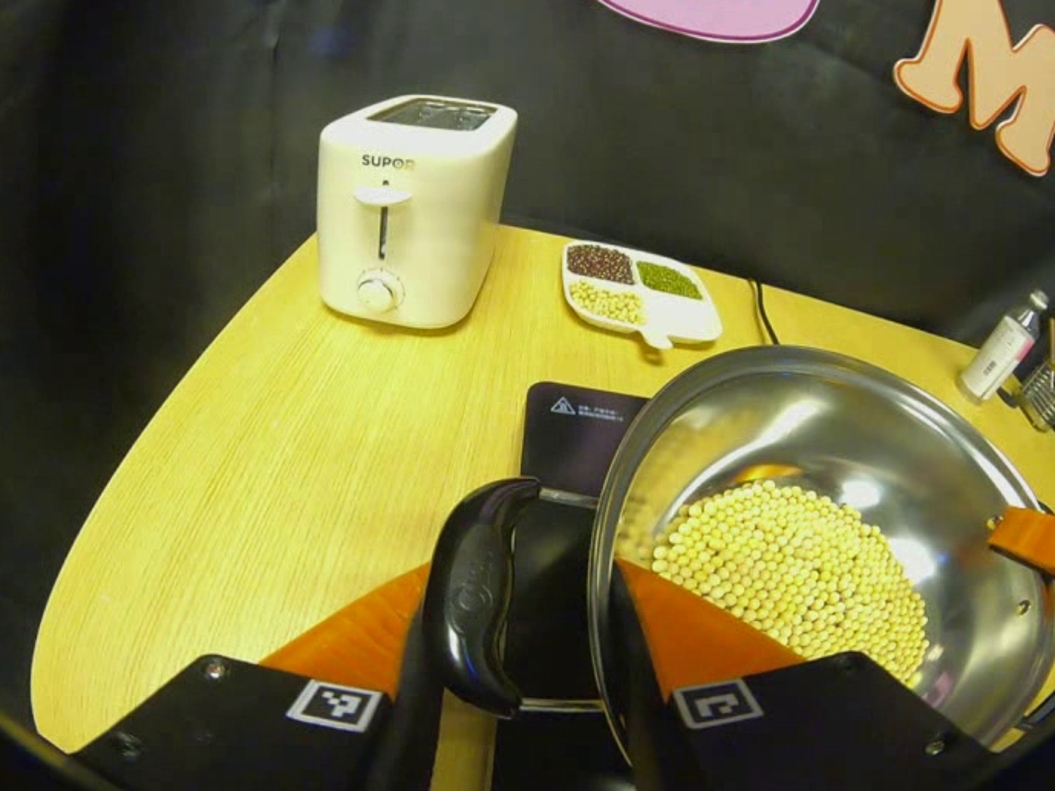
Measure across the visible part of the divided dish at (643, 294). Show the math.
Actual span ≈ 17.2 cm
Edges: (561, 264), (724, 329)
Span in pixels = √((724 − 561)² + (329 − 264)²) = 175 px
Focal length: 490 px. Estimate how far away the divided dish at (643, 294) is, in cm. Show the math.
Depth = focal length × actual span / span in pixels = 490 × 17.2 / 175 = 48.2 cm
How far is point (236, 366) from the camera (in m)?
0.275
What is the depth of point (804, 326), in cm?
50.2
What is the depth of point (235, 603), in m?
0.161
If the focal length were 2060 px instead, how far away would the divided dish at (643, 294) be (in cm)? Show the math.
Depth = focal length × actual span / span in pixels = 2060 × 17.2 / 175 = 202.5 cm
